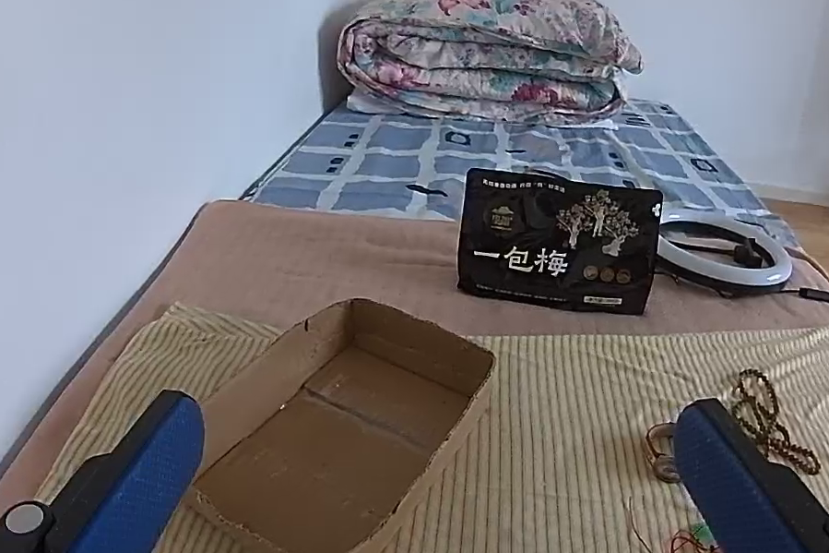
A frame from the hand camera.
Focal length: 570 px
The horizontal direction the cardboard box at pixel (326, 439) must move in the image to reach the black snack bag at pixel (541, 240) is right.
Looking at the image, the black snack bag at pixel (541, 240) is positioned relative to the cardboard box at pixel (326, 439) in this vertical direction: up.
